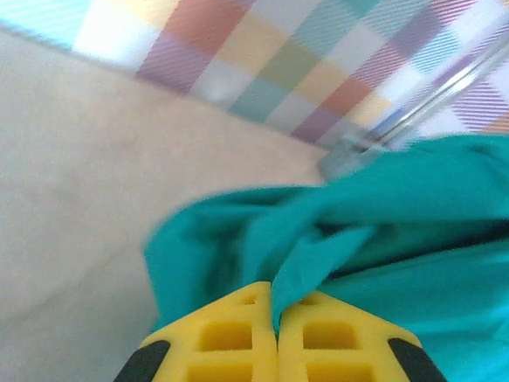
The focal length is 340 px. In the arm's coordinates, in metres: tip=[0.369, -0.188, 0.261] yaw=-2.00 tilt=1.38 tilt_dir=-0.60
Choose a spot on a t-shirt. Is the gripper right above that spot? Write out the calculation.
T-shirt: at (419, 215)
Where the gripper would land: (277, 303)
Error right in the image ≈ 0.020 m
Error up in the image ≈ 0.017 m
Image right, in the arm's axes = (cos(yaw), sin(yaw)) = (cos(-2.00), sin(-2.00)) = (-0.416, -0.909)
Image up, in the arm's axes = (-sin(yaw), cos(yaw)) = (0.909, -0.416)
Move = error right × image right + error up × image up = 0.020 × (-0.416, -0.909) + 0.017 × (0.909, -0.416) = (0.007, -0.025) m
Goal = tip + move = (0.369, -0.188) + (0.007, -0.025) = (0.376, -0.213) m
Length of the move = √(0.007² + (-0.025)²) = 0.026 m
Lined up (within 0.02 m)? 0.026 ≥ 0.02, so no
